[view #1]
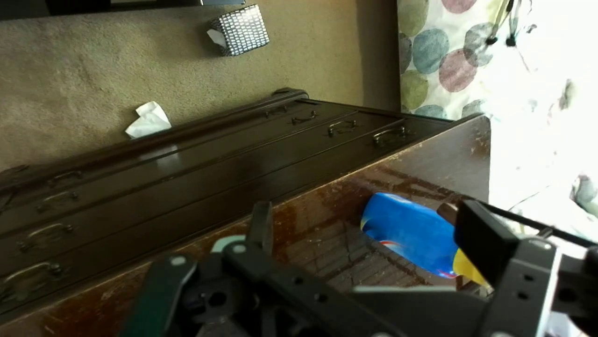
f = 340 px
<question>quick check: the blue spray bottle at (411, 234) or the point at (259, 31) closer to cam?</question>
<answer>blue spray bottle at (411, 234)</answer>
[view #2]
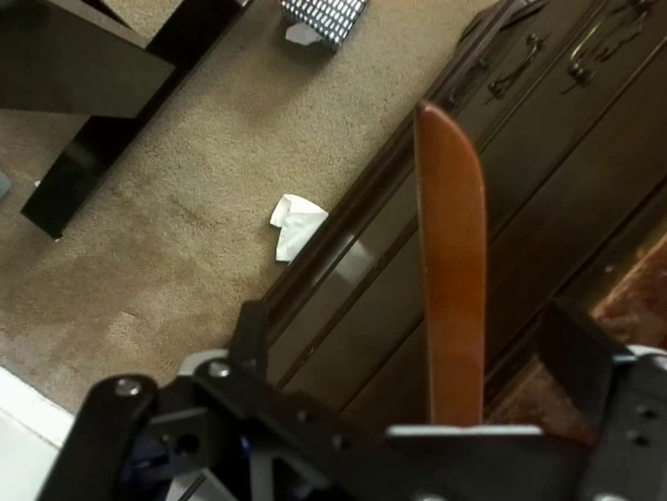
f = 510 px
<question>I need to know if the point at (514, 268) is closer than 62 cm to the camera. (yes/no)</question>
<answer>Yes</answer>
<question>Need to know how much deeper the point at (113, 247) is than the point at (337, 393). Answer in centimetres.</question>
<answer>63</answer>
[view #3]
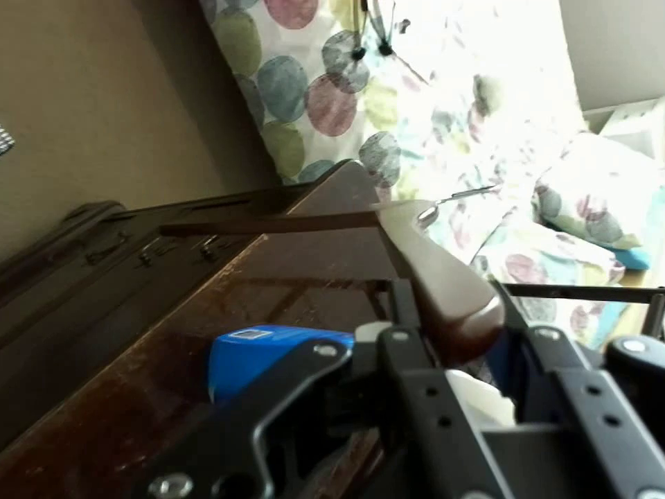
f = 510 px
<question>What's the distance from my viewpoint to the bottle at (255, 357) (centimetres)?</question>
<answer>43</answer>
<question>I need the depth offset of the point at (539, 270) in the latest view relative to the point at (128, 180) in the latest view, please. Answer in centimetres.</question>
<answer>23</answer>
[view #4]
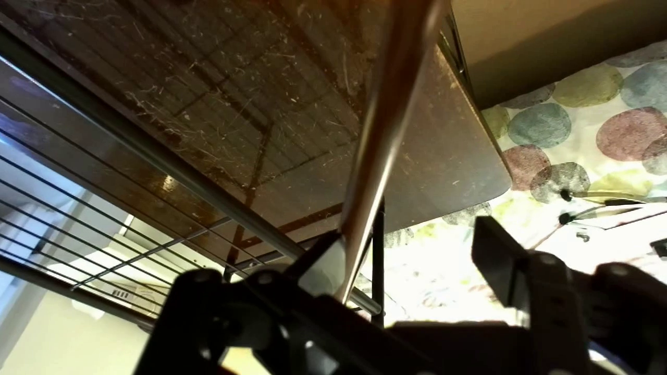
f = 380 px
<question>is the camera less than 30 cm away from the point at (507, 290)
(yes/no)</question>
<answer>Yes</answer>
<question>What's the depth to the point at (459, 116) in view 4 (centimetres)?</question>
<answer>39</answer>
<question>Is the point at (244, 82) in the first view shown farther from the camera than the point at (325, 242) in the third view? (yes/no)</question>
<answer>Yes</answer>
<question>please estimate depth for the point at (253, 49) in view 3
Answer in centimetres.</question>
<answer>124</answer>
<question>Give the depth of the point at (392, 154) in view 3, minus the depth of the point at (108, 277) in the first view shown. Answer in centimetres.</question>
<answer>99</answer>
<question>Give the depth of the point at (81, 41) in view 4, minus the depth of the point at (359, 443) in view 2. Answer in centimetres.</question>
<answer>27</answer>
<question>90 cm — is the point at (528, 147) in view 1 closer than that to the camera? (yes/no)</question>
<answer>No</answer>
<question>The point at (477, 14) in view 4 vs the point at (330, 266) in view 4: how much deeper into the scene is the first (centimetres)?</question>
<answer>99</answer>
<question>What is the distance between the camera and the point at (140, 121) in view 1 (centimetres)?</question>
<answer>108</answer>
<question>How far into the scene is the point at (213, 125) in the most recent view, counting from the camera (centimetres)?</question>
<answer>43</answer>
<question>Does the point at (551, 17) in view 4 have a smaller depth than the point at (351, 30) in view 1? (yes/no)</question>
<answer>Yes</answer>
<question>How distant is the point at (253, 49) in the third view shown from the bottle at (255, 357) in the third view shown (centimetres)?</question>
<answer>100</answer>
